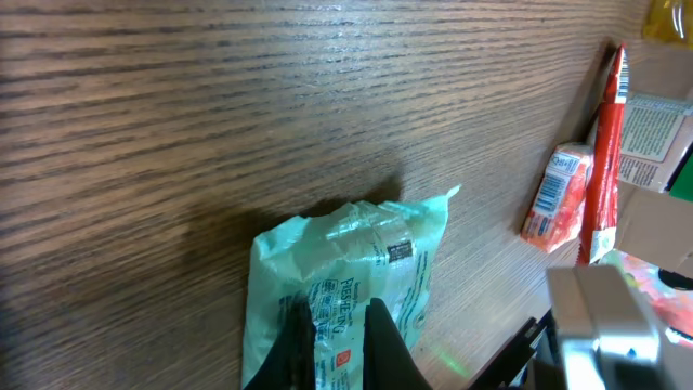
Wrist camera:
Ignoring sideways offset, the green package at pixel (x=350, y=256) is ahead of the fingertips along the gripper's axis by 0.7 cm.
